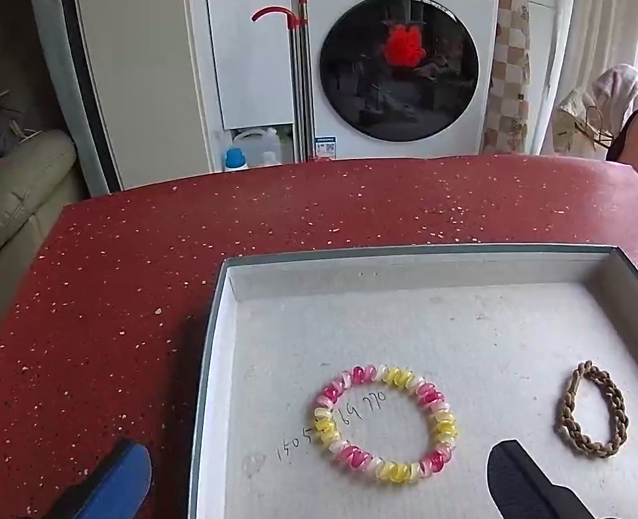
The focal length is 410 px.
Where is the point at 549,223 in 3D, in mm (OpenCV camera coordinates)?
(214, -41, 338)

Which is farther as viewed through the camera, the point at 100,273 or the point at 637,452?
the point at 100,273

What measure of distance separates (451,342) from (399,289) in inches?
2.04

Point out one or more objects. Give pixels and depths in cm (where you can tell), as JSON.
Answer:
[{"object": "shallow white tray", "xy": [242, 337], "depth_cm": 23.7}, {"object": "brown braided bracelet", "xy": [591, 411]}, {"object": "red speckled table", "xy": [103, 284], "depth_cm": 29.0}]

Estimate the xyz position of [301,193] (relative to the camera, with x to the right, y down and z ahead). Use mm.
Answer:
(-16, -62, 376)

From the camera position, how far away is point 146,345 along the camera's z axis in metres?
0.239

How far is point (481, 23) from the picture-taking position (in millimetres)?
1032

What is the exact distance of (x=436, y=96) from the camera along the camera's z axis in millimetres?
1177

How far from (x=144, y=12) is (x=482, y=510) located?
100.1cm

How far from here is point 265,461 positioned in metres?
0.175

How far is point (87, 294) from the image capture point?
0.928 feet

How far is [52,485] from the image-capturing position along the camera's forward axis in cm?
16.3

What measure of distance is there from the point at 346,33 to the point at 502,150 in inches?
27.73

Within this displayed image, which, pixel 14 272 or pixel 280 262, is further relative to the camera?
pixel 14 272

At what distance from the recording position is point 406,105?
1.194m

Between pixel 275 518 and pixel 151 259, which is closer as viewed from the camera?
pixel 275 518

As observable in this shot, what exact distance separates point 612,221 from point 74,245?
21.21 inches

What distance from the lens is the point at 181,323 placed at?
25.3cm
